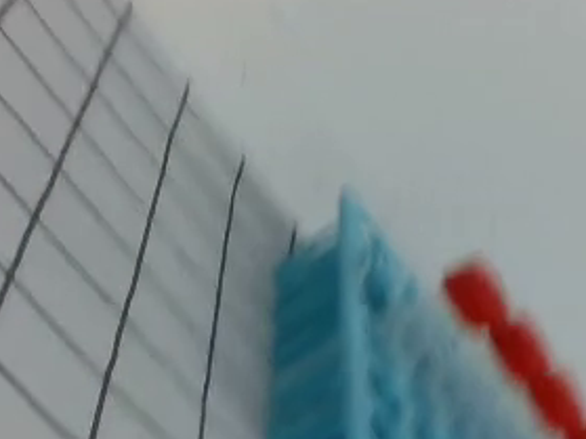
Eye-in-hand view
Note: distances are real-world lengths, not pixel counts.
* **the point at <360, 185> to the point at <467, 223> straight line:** 2.4in
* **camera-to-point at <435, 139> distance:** 25.5in
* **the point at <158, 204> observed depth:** 21.1in
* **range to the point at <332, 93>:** 25.1in
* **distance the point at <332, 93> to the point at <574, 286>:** 6.9in
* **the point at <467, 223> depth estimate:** 26.5in
